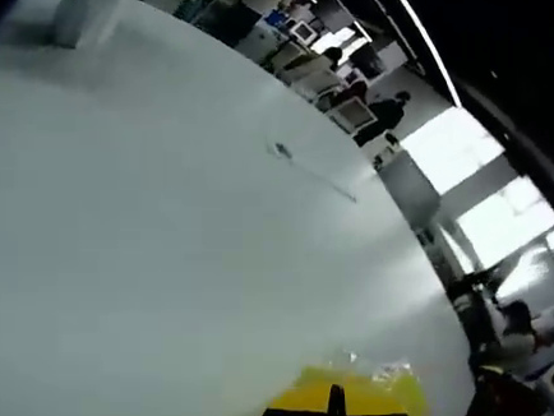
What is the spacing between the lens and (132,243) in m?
0.19

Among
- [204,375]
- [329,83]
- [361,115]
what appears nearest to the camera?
[204,375]

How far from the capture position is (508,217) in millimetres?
3359

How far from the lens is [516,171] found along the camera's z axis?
3.42 m

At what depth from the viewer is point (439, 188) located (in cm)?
438.9

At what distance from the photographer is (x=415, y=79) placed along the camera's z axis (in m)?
5.23

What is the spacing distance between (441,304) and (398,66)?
6613mm

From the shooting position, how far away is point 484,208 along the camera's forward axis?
3710 mm

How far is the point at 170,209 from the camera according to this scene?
0.784ft

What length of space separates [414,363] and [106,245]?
1.453 ft

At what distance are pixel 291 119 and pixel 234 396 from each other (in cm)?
65.9

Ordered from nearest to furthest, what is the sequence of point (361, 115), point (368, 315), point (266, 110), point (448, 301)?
point (368, 315)
point (266, 110)
point (448, 301)
point (361, 115)

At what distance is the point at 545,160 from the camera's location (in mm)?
2480

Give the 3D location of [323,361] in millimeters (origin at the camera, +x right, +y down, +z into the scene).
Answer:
(41, 151, 234)

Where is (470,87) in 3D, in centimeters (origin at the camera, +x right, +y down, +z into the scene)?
(321.5, -239.2, 360.2)

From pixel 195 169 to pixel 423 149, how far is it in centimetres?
551.7

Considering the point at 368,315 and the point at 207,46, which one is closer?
the point at 368,315

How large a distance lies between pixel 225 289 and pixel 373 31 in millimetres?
7201

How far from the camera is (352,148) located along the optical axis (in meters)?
1.09

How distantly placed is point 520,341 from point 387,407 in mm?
1936

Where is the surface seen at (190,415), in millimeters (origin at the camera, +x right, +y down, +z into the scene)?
(-64, 125, 129)

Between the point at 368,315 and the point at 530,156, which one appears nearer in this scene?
the point at 368,315

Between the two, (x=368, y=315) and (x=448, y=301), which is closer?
(x=368, y=315)
